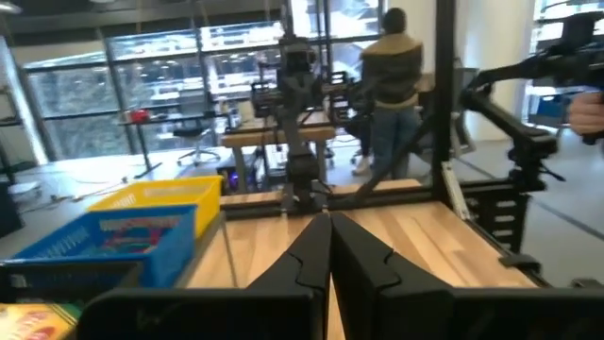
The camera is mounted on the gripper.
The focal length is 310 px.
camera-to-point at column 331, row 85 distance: 0.589m
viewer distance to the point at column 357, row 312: 0.072m
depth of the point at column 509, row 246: 0.838m
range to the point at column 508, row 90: 4.136m
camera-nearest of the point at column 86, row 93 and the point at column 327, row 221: The point at column 327, row 221
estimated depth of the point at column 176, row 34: 4.415m
